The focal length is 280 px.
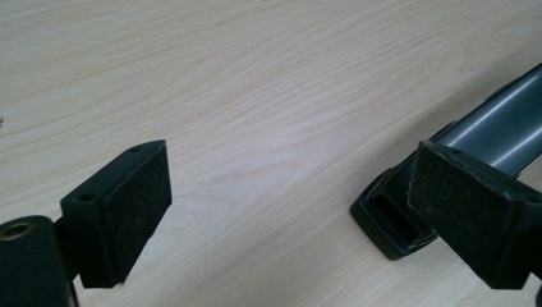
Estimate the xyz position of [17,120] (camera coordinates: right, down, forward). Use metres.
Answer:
(-0.200, -0.026, 0.217)

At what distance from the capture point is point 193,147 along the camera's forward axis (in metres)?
0.215

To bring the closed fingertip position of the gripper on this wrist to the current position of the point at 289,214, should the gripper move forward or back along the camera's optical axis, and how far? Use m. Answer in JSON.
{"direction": "forward", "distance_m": 0.081}

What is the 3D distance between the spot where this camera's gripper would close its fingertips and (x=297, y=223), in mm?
91

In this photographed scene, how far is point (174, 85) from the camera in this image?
0.802 ft

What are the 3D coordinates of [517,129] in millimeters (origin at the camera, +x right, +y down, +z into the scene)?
(153, -15, 171)

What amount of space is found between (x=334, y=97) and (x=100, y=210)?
0.714ft

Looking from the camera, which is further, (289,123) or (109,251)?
(289,123)

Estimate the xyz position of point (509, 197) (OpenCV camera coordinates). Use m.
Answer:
(0.056, 0.010, 0.064)

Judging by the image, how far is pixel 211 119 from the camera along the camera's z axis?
22.8cm

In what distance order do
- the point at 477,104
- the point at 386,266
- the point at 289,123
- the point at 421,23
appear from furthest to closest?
the point at 421,23 → the point at 477,104 → the point at 289,123 → the point at 386,266

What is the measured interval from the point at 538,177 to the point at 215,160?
0.837ft

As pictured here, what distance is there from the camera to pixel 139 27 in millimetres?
279

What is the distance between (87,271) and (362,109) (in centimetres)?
22.6

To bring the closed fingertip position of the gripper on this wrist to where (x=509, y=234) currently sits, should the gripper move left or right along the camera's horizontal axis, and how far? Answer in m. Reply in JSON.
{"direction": "right", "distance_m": 0.046}

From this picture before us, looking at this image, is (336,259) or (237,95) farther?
(237,95)

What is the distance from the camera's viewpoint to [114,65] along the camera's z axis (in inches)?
9.89

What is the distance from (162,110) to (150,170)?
163 millimetres

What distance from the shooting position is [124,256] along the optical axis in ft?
0.228

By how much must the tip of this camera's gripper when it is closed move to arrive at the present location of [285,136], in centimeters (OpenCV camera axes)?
(0.2, -1.6, 11.3)

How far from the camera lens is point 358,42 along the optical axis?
11.29 inches

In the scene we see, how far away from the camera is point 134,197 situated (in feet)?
0.244

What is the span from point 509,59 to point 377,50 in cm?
14.1

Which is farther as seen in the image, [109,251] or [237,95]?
[237,95]

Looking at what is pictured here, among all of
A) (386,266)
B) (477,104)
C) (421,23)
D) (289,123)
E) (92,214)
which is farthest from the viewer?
(421,23)

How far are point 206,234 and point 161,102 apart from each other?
12.0cm

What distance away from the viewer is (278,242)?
183 millimetres
